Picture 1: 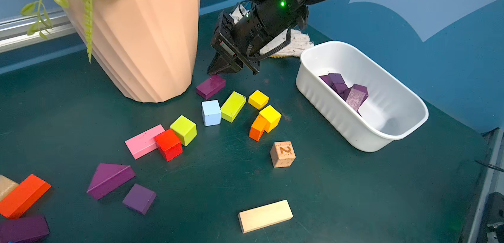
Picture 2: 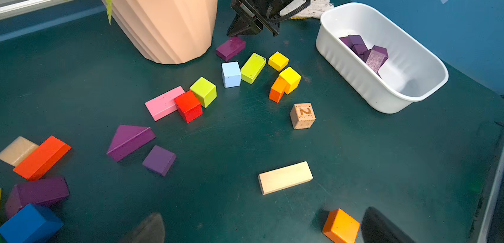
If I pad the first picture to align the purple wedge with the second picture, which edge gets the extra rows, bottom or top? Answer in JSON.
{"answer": "bottom"}
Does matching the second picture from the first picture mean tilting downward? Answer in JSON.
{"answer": "yes"}
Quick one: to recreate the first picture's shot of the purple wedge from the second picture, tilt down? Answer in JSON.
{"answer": "no"}
